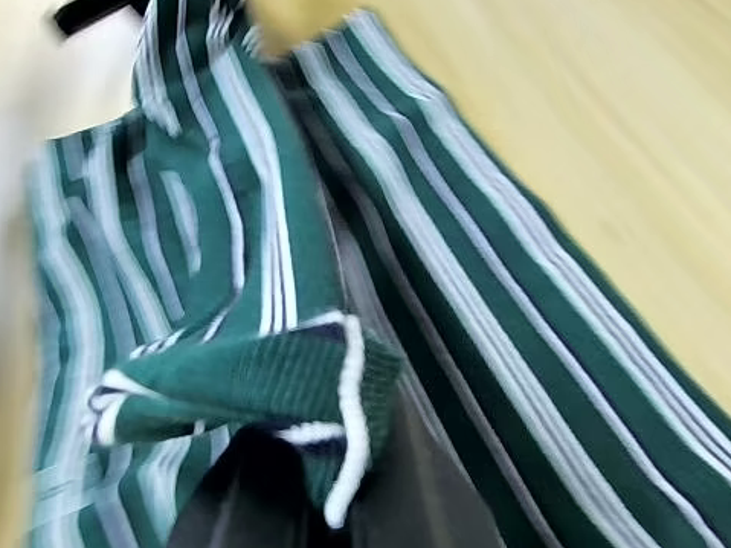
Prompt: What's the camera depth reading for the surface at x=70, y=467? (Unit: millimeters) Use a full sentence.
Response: Along the camera's viewing axis, the surface at x=70, y=467 is 184 millimeters out.

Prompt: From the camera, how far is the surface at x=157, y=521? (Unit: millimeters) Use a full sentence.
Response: Measured from the camera, the surface at x=157, y=521 is 150 millimeters away.

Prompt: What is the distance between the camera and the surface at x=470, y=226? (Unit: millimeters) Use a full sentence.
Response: The image puts the surface at x=470, y=226 at a depth of 209 millimeters.

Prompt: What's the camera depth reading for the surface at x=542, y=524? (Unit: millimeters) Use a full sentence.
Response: From where the picture was taken, the surface at x=542, y=524 is about 141 millimeters away.

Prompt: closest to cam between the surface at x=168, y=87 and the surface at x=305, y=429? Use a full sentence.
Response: In this photo, of the surface at x=168, y=87 and the surface at x=305, y=429, the one closer to the camera is the surface at x=305, y=429.

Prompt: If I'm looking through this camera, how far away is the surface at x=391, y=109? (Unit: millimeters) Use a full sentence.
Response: In camera coordinates, the surface at x=391, y=109 has a depth of 262 millimeters.

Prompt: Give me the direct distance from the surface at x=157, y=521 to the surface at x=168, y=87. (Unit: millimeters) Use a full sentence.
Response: As the crow flies, the surface at x=157, y=521 to the surface at x=168, y=87 is 246 millimeters.

